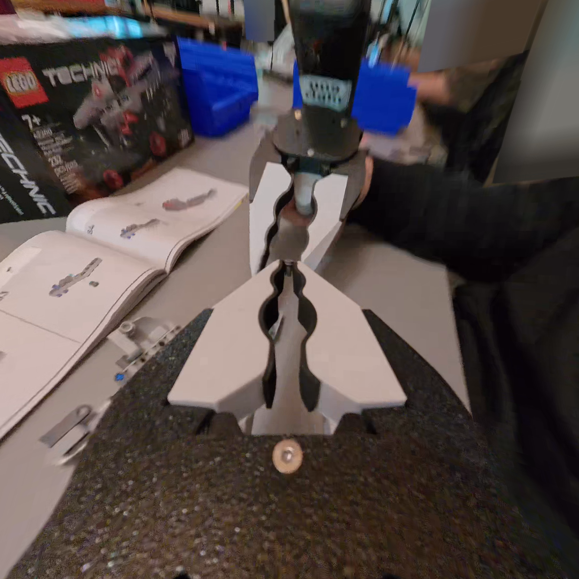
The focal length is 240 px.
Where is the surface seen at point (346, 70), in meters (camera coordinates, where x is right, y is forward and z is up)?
(0.038, 0.164, 0.148)

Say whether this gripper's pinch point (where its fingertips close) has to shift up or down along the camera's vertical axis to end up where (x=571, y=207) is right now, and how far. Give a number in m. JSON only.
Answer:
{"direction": "up", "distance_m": 0.073}

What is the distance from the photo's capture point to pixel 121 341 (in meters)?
0.168

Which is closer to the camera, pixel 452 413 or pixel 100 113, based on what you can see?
pixel 452 413

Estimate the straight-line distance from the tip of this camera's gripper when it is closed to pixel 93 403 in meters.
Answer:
0.160

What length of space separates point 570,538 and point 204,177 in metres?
0.491

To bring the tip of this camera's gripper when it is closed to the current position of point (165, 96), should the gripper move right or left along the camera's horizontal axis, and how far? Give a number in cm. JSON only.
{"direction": "left", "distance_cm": 18.0}

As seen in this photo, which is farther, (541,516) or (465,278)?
(465,278)

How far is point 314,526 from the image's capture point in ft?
0.135

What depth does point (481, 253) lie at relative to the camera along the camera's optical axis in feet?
0.970

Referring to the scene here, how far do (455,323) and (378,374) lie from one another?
251 mm

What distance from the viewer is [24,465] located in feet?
0.455

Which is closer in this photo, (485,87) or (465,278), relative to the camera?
(465,278)

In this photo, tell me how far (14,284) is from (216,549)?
279mm

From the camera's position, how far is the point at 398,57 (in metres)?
1.203

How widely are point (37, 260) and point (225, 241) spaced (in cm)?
16.7

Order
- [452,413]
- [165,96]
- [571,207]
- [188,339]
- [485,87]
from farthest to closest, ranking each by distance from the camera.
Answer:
[485,87] > [165,96] > [571,207] > [188,339] > [452,413]

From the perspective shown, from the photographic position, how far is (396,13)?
3463 mm

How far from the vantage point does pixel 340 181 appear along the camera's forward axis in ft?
0.649

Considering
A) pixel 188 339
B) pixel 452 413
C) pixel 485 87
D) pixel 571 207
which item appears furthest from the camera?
pixel 485 87

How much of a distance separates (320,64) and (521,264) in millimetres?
315

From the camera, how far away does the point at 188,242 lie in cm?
25.6

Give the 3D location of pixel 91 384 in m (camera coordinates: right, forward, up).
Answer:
(-0.139, 0.170, -0.066)

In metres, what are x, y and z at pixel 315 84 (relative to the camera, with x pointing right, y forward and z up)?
(0.020, 0.184, 0.155)

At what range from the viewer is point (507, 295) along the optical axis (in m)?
0.257

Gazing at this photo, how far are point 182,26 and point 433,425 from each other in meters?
3.709

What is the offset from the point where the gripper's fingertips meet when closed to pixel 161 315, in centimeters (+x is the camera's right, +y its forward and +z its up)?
(-11.2, 6.0, -3.7)
